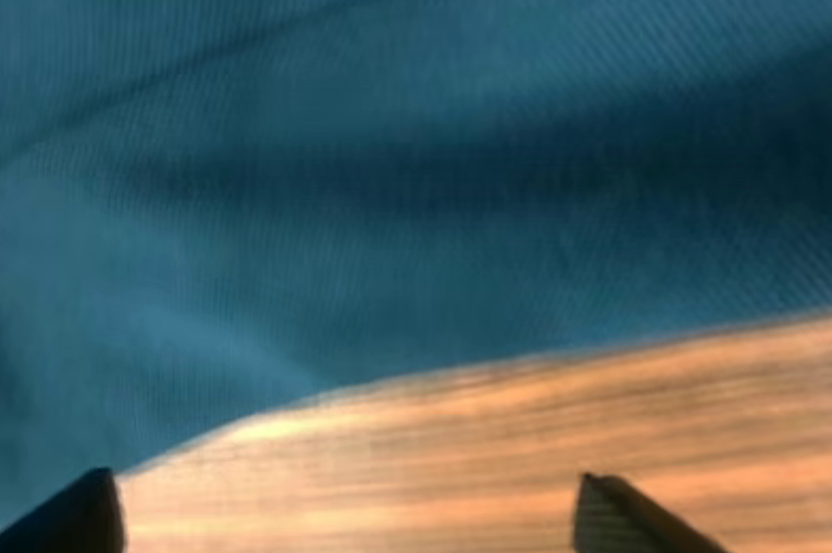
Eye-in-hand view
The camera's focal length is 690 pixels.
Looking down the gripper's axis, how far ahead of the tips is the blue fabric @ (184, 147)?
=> 4.5 centimetres
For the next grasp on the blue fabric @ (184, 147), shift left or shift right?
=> Left
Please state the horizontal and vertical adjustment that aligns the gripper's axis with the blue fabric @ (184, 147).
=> Left 3.2 centimetres, then up 3.7 centimetres
